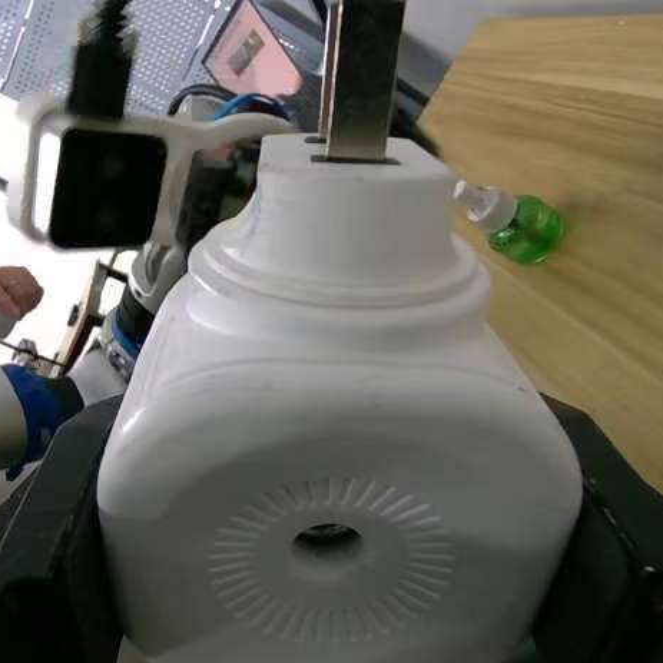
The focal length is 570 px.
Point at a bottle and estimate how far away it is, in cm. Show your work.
Pixel: (523, 228)
Opposite edges: (499, 251), (512, 196)
Apparent span = sqrt((512 - 499)**2 + (251 - 196)**2) = 57 px
Real span ~ 4.0 cm
Depth = focal length * real span / apparent span = 570 * 4.0 / 57 = 40.0 cm
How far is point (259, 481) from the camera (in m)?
0.061
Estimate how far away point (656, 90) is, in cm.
37.9
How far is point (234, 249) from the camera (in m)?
0.069
